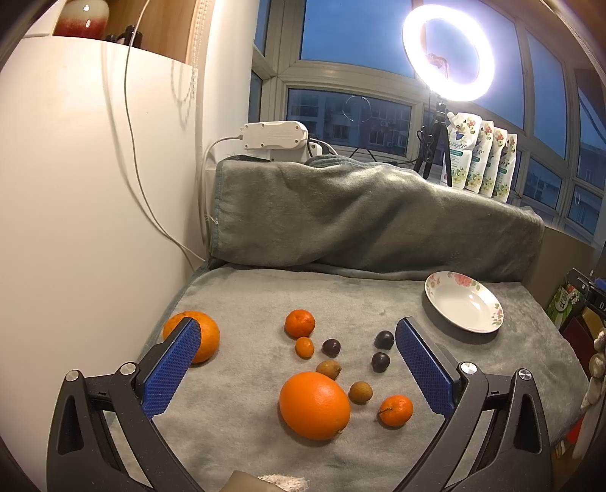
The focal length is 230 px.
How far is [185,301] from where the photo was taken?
13.40 inches

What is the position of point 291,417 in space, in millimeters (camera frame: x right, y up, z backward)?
(-7, -148, -169)

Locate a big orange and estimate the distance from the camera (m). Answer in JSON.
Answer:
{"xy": [314, 405], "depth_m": 0.167}

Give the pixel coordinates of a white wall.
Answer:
[76,189]

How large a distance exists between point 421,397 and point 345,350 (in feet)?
0.404

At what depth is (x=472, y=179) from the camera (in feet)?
1.671

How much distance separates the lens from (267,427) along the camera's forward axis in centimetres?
18.4

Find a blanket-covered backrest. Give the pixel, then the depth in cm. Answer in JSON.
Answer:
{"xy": [360, 216], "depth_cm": 38.5}

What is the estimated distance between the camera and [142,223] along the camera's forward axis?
25.7cm

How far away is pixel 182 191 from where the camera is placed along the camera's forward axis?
1.160 ft

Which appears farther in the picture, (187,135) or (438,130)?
(438,130)

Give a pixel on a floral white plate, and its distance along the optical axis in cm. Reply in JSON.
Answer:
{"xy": [464, 307], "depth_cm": 35.3}

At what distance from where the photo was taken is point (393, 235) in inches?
16.19

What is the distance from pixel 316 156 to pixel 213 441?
1.379 ft

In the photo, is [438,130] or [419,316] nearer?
[419,316]

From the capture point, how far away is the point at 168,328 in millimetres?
238

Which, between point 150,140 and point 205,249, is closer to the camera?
point 150,140

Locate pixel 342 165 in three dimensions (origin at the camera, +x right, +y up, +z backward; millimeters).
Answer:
(73, 144, -367)

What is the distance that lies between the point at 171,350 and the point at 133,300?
9.38 inches

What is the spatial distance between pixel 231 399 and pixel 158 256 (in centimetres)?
22.6

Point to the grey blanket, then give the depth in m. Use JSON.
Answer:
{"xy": [246, 303], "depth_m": 0.354}

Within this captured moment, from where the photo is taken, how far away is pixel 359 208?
380 mm
